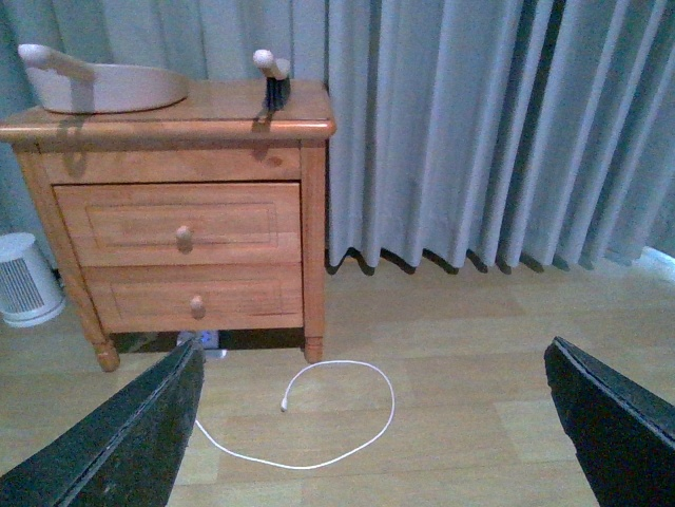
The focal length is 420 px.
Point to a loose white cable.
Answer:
(363, 445)

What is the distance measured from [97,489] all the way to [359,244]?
41.79 inches

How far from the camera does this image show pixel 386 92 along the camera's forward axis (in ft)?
2.936

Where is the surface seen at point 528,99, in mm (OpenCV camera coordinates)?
(425, -351, 925)

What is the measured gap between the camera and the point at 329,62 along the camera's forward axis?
86.9 cm

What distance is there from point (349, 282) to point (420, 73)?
55.5cm

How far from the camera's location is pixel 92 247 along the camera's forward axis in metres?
0.690

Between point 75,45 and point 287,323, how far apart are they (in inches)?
27.34

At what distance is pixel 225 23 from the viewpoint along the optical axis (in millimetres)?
833

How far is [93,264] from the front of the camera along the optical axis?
70.2cm

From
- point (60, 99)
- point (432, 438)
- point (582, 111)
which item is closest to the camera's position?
point (60, 99)

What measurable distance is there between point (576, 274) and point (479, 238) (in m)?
0.325

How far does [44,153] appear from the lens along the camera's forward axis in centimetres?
60.6

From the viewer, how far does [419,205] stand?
39.57 inches

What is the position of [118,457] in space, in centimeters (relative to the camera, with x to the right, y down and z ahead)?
(-3.6, 3.3, 6.8)

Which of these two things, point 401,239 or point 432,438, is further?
point 401,239

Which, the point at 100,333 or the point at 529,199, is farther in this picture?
the point at 529,199

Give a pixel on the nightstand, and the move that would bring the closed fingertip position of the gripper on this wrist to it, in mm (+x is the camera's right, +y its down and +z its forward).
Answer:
(179,232), offset (-266, -64, 587)

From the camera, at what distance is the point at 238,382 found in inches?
33.30
